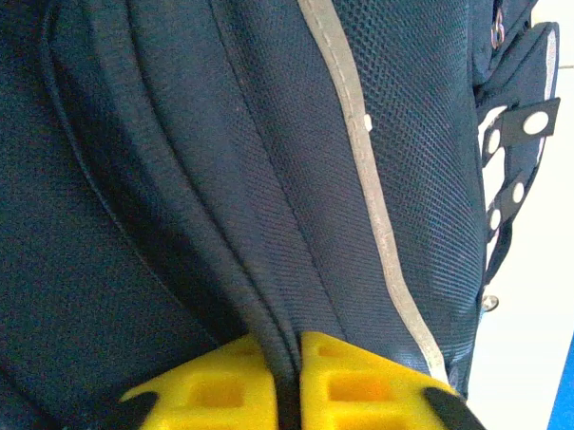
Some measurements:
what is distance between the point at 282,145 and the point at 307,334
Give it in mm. The real-world distance between the point at 282,145 and the point at 307,334 is approximately 44 millimetres.
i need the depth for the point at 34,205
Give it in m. The point at 34,205 is at a depth of 0.068 metres.
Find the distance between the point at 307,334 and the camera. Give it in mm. From the viewpoint of this photo, the point at 307,334 is 87 millimetres away.
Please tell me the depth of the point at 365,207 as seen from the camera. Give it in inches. From the lens, the point at 365,207 is about 4.1 inches away.
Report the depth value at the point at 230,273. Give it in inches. The distance between the lens and the point at 230,273 is 2.7 inches.
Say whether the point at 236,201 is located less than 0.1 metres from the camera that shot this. yes
